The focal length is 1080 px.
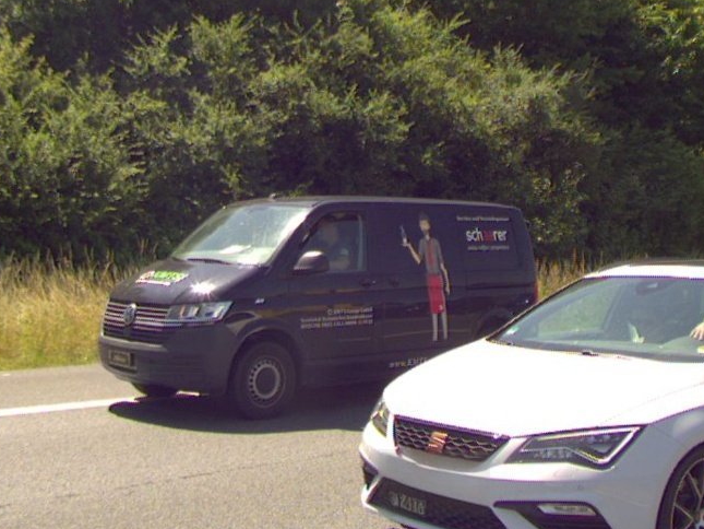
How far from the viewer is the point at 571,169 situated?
81.6 ft

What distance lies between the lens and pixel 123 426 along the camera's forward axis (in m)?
8.77

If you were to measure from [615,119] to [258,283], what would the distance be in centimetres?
2364

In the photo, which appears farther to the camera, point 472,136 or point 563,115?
point 563,115

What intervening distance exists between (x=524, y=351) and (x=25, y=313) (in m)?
9.99

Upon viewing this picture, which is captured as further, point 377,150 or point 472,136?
point 472,136

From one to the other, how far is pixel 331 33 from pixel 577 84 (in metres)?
6.79

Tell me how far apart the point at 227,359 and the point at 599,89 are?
2567 centimetres

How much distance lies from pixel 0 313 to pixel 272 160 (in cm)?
944

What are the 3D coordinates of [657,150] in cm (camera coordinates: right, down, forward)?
(823, -297, 2967)

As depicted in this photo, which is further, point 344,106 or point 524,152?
point 524,152

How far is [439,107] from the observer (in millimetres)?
23504

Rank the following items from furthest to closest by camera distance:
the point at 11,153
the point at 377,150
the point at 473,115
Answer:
the point at 473,115, the point at 377,150, the point at 11,153

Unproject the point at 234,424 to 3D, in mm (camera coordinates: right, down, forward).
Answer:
(-990, 1278, 8988)

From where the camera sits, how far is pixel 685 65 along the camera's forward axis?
3113cm

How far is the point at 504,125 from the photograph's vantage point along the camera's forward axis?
24745 mm

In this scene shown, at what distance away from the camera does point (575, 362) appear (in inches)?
211

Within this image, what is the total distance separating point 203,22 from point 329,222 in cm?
1144

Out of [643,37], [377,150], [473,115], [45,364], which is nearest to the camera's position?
[45,364]

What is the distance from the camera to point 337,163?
21.8 metres

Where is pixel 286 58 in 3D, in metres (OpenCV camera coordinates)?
(-1.39, -4.10, 22.43)

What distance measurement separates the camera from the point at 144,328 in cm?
937

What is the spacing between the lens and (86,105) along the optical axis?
1889cm
